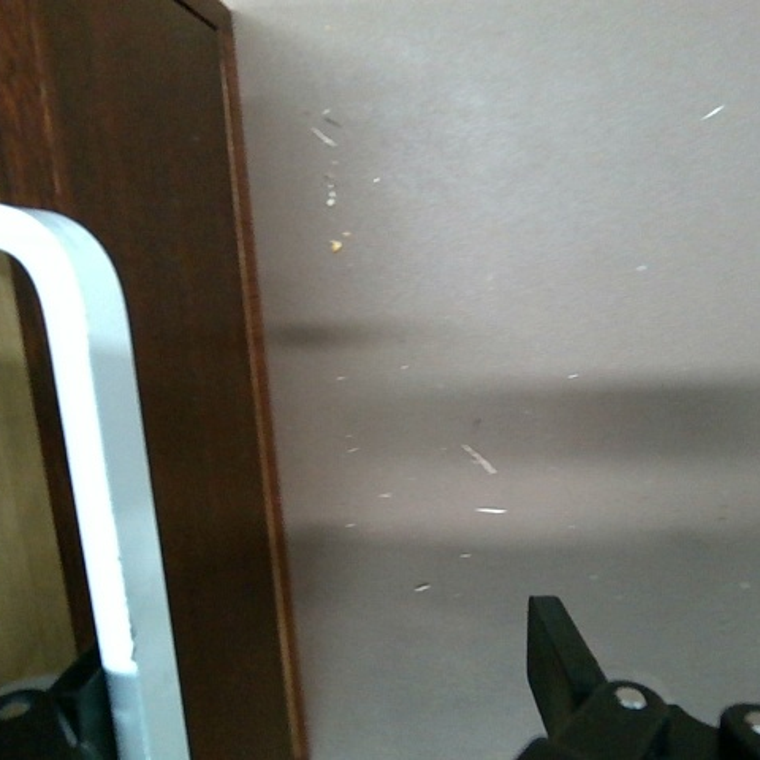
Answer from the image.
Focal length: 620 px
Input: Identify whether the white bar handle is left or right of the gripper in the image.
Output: Left
